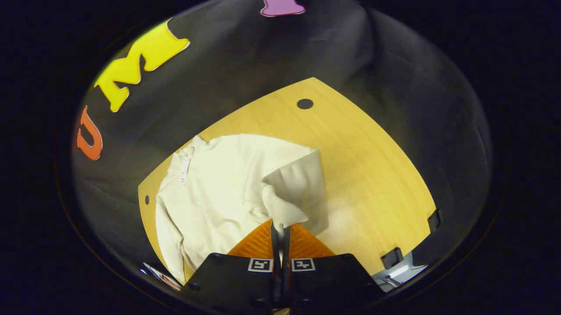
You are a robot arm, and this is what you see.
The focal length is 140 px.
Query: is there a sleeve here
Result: Yes.
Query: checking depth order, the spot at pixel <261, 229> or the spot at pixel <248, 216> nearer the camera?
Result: From the camera's viewpoint, the closer of the spot at pixel <261, 229> and the spot at pixel <248, 216> is the spot at pixel <261, 229>.
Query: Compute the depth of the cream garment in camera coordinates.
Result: In this image, the depth of the cream garment is roughly 14.8 inches.
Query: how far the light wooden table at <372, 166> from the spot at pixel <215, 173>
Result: Taking depth into account, the light wooden table at <372, 166> and the spot at pixel <215, 173> are 17.7 inches apart.
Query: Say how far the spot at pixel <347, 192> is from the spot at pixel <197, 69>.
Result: The spot at pixel <347, 192> and the spot at pixel <197, 69> sit about 22.8 inches from each other.
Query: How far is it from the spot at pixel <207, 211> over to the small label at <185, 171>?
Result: The actual distance between the spot at pixel <207, 211> and the small label at <185, 171> is close to 8.1 inches.
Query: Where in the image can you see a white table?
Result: This photo doesn't show any white table.
